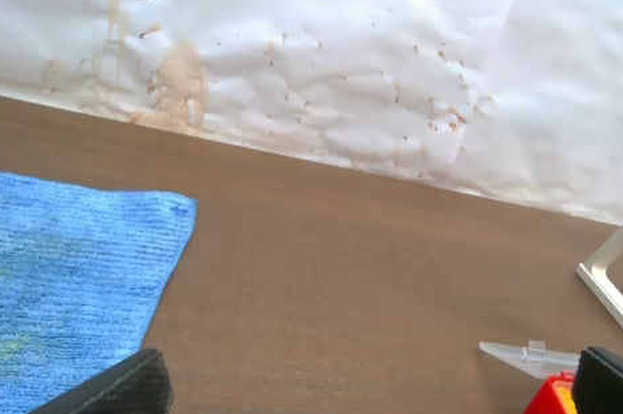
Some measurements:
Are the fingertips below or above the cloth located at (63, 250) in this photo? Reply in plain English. In the photo, the fingertips are below the cloth located at (63, 250).
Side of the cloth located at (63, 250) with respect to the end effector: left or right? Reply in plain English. My answer: left.
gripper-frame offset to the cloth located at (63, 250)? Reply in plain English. Move the gripper 0.244 meters to the left, 0.098 meters down and 0.200 meters forward.
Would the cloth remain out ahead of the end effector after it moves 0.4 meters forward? No.
